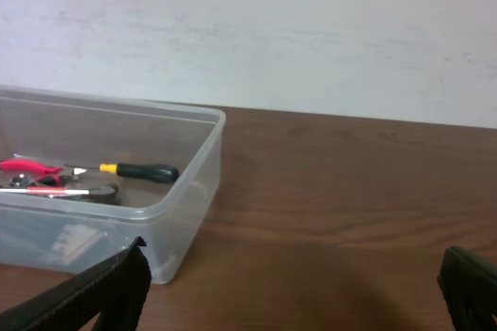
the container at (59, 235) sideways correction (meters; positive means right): -0.18
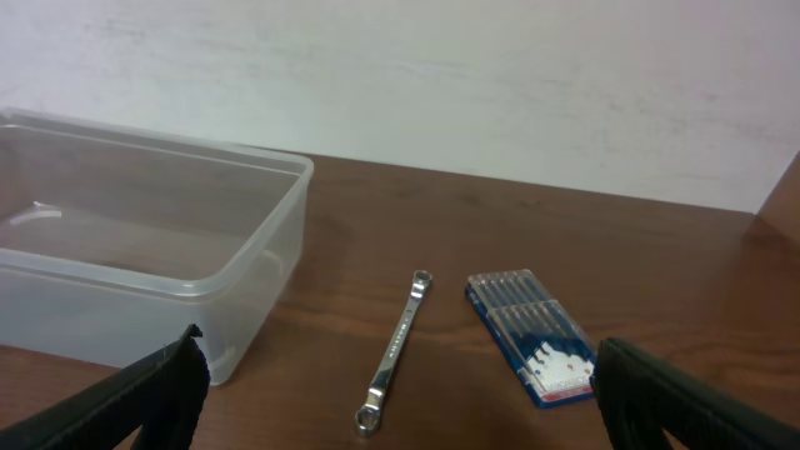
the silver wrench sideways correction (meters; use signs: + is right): -0.02
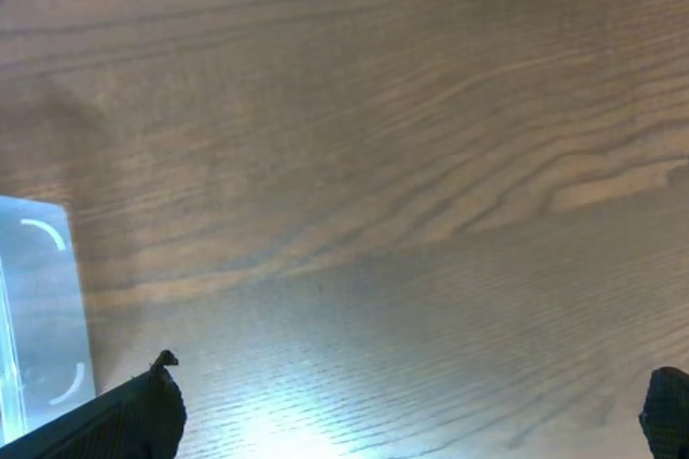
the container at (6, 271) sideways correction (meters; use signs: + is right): -0.25
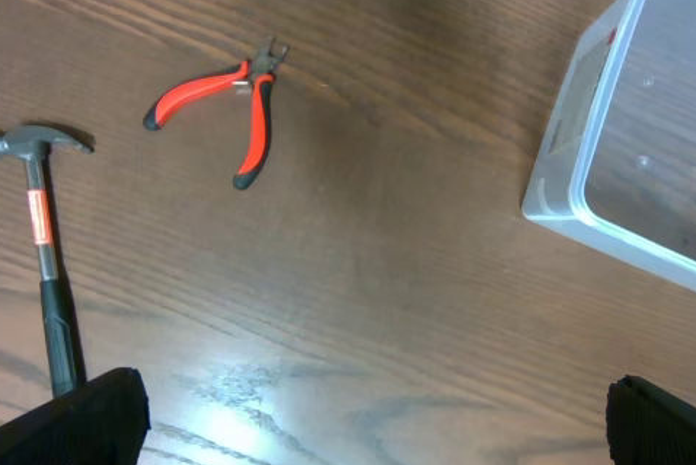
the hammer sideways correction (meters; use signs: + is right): -0.23
